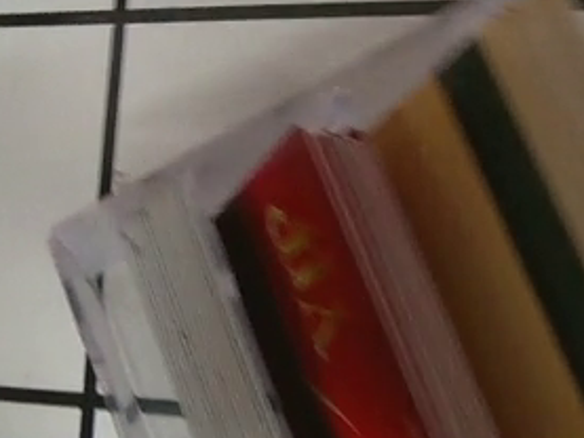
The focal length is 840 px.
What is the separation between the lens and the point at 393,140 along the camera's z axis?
14.5 centimetres

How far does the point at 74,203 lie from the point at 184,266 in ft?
0.26

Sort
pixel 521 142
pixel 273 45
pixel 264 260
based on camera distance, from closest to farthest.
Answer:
pixel 521 142 < pixel 264 260 < pixel 273 45

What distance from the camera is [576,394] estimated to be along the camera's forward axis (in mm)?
125

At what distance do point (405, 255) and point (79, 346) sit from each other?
0.11 m

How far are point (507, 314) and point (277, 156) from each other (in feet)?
0.16

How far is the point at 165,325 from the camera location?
14.8cm

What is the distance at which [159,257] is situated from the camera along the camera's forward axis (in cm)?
15.1

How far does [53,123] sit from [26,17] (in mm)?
32

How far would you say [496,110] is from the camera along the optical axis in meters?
0.13

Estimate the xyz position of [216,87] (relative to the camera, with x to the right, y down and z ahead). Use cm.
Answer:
(-1.9, -3.4, 21.3)

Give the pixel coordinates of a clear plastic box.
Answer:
(167, 323)

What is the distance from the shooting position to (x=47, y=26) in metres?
0.23

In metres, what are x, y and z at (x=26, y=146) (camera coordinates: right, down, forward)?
(-0.071, -0.019, 0.223)

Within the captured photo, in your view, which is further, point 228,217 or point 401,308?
point 228,217

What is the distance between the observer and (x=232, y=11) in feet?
0.70

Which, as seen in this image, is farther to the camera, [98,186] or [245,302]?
[98,186]

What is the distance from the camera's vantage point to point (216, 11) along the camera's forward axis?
21.5cm
